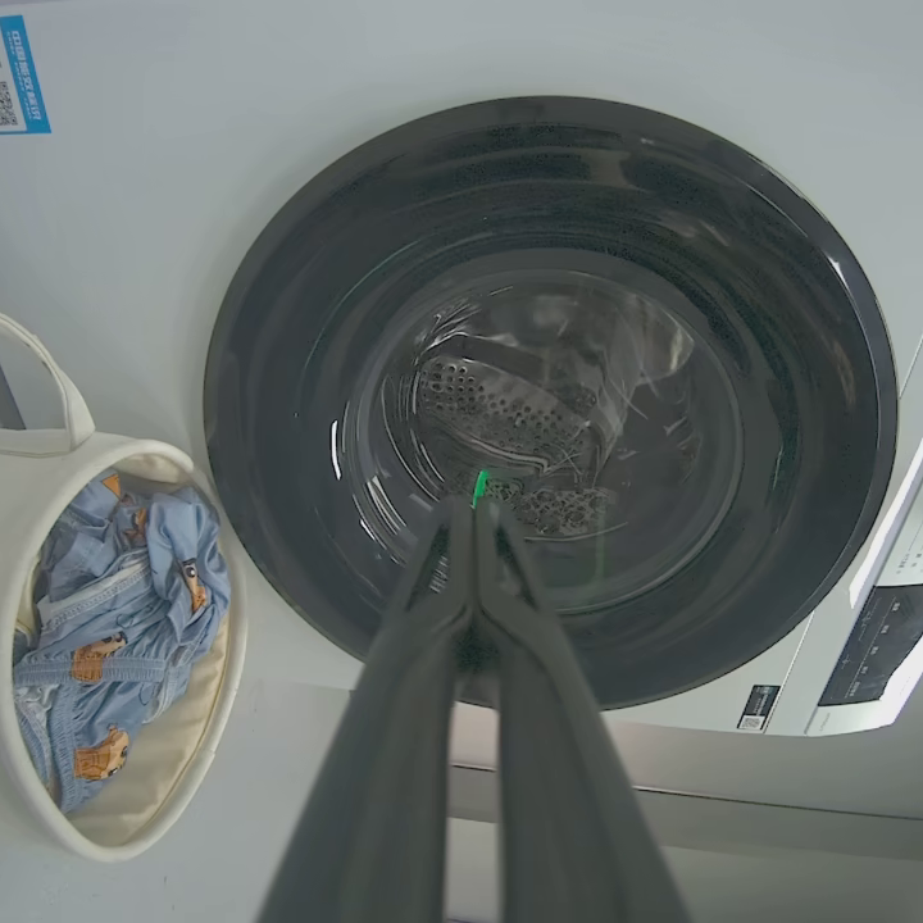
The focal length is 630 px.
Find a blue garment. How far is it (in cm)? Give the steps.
Position in the image: (130, 565)
Edge pixels: (39, 625), (191, 667)
Size in pixels = √((191 − 39)² + (667 − 625)²) = 158 px
True size ≈ 11.3 cm
Depth = focal length × true size ÷ size in pixels = 630 × 11.3 ÷ 158 = 45.1 cm
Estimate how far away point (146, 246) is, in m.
0.43
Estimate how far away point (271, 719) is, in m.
1.19
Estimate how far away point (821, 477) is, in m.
0.45
